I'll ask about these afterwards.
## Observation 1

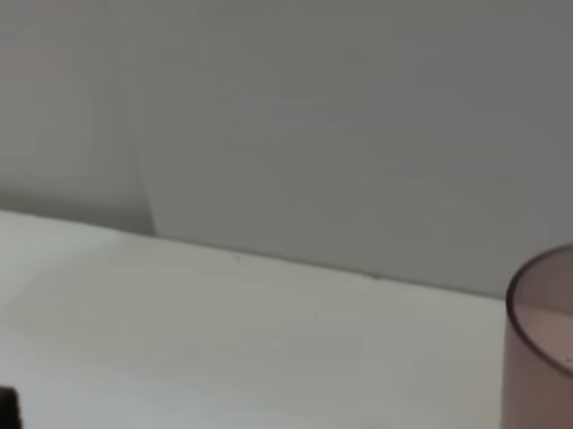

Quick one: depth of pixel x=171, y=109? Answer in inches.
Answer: 18.3
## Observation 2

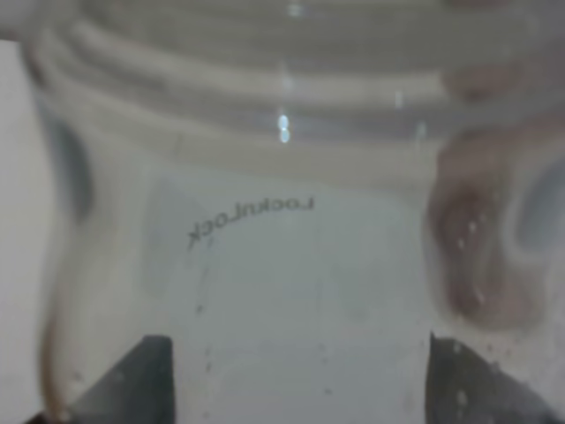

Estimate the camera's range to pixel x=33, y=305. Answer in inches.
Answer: 9.5
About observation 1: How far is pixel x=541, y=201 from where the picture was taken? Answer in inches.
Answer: 15.2
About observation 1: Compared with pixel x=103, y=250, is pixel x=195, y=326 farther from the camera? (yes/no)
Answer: No.
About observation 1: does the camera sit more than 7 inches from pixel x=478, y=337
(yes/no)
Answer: Yes.
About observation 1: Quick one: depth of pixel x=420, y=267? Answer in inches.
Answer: 17.1
